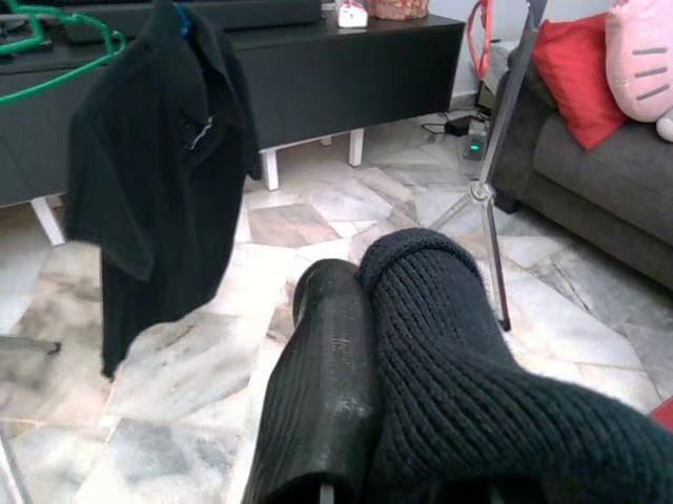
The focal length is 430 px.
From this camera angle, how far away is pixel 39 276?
1.234m

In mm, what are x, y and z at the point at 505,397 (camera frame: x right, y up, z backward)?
(28, -25, -71)

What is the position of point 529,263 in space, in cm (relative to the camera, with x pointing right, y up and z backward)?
(59.7, -3.5, -134.2)

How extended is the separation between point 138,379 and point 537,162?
1294 millimetres

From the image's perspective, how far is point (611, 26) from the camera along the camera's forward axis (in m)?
1.076

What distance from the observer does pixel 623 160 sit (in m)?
1.119

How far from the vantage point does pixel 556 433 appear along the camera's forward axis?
6.4 centimetres

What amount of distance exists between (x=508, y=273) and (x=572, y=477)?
1.330 m

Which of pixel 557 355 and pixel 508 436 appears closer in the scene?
pixel 508 436

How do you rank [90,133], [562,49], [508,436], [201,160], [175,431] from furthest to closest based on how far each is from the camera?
[562,49], [175,431], [201,160], [90,133], [508,436]

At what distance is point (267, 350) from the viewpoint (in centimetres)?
105.3

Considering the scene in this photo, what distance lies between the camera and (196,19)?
56.6 cm

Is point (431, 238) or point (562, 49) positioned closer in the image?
point (431, 238)

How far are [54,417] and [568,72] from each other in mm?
1511

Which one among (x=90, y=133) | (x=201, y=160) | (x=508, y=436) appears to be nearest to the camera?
(x=508, y=436)

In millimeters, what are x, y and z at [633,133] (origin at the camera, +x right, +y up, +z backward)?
(773, 313, -1114)

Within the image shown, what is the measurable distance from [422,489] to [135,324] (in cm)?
71.1

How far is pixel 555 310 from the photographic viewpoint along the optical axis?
46.75 inches

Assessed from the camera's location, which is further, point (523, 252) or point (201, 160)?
point (523, 252)

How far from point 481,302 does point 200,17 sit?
628 millimetres

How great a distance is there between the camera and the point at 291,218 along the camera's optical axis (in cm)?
149.4

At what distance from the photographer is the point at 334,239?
140.5cm

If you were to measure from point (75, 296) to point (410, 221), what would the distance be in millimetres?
1066
